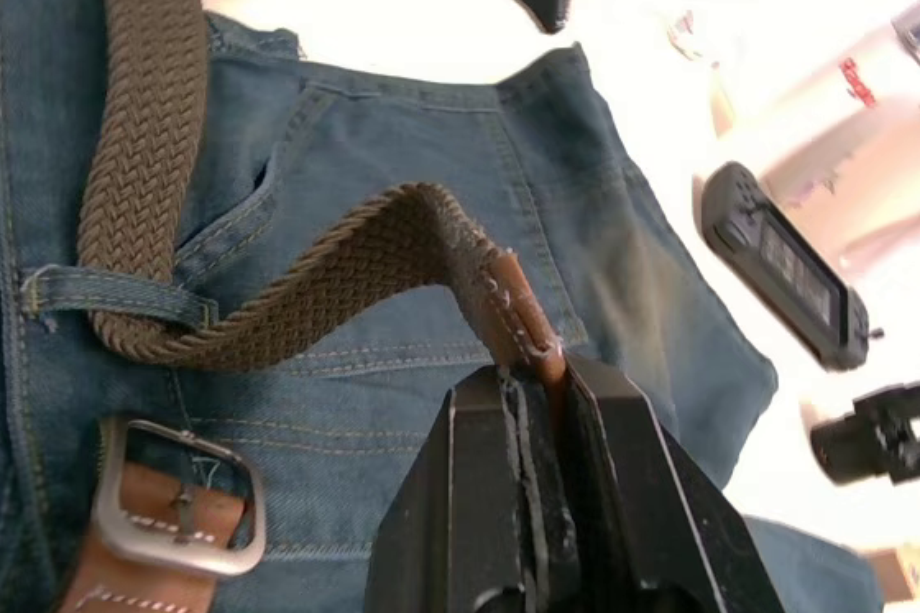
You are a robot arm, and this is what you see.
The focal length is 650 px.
If the silver buckle were pushed a little toward the left edge of the frame, would it get farther from the centre?
yes

Swinging the camera to the left, is the silver buckle lost from view earlier or later than the middle of the current shot?
later

